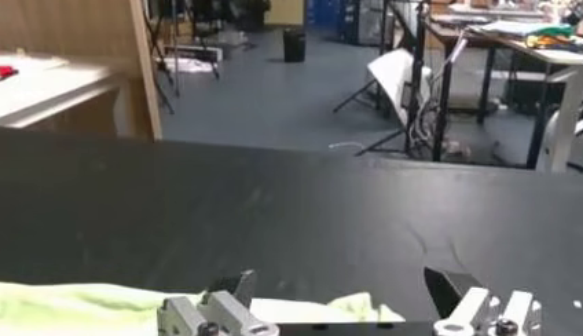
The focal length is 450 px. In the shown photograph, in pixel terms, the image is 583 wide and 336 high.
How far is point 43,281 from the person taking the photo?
0.391 metres

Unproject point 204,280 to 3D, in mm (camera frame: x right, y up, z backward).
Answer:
(-73, -95, -387)

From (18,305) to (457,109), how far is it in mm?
3492

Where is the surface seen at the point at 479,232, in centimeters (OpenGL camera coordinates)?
(19.0, -6.5, -44.5)

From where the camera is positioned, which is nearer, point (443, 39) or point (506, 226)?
point (506, 226)

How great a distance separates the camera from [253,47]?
19.956 ft

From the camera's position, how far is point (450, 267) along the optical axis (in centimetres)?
39.5

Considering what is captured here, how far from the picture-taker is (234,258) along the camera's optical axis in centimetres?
41.5

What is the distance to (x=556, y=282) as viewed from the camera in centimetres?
37.2

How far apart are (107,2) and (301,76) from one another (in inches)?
125.51

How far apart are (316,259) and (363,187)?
0.501 feet

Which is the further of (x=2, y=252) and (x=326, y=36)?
(x=326, y=36)

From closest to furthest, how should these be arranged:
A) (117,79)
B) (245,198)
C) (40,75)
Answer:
1. (245,198)
2. (40,75)
3. (117,79)

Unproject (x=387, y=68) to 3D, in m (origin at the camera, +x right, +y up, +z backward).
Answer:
(0.687, 0.711, -3.206)

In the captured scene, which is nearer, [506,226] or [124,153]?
[506,226]

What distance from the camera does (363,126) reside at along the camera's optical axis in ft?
10.435

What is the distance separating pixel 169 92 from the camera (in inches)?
156.11

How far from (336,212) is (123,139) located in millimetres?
370

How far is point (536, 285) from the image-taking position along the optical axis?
0.369 metres

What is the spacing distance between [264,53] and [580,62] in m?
4.705

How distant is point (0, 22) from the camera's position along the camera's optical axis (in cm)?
148.5

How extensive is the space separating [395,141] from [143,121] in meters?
1.942

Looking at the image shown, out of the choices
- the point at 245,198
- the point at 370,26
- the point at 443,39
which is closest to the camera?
the point at 245,198
